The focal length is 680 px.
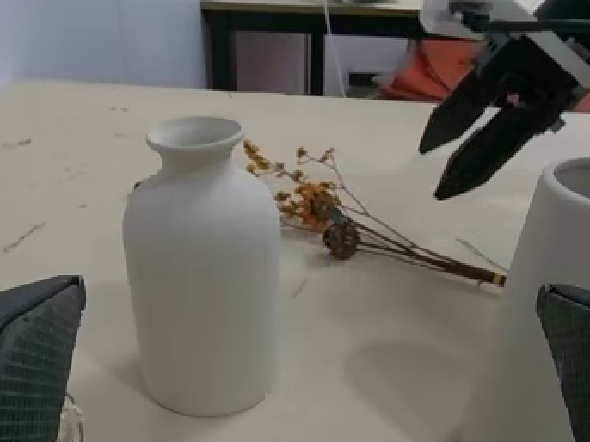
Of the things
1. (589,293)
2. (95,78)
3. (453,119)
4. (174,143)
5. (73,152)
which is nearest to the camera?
(589,293)

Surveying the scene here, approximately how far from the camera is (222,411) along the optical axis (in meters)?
0.336

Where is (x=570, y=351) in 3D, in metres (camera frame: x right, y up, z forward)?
(0.039, -0.019, 0.097)

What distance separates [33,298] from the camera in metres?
0.085

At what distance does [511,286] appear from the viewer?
273 millimetres

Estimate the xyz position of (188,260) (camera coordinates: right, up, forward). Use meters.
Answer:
(-0.047, -0.018, 0.300)

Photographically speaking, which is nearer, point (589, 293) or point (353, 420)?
point (589, 293)

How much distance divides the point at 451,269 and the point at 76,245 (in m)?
0.274

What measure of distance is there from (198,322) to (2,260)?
24.3 centimetres

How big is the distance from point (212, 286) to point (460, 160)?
0.695ft

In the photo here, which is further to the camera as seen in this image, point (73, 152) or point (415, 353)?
point (73, 152)

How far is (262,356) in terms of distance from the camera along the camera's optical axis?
33.5cm

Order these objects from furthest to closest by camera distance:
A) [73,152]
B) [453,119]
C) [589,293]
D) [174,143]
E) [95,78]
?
1. [95,78]
2. [73,152]
3. [453,119]
4. [174,143]
5. [589,293]

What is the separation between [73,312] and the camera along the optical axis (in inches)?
3.82

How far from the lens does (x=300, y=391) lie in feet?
1.164

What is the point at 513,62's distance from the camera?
39.1cm

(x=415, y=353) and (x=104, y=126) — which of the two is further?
(x=104, y=126)

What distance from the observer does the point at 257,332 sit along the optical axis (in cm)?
32.6

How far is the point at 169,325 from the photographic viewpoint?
0.315m

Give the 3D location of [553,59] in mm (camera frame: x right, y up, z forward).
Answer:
(139, 87, 376)

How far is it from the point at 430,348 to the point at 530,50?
17.3 cm

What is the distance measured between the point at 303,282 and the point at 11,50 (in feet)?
1.968
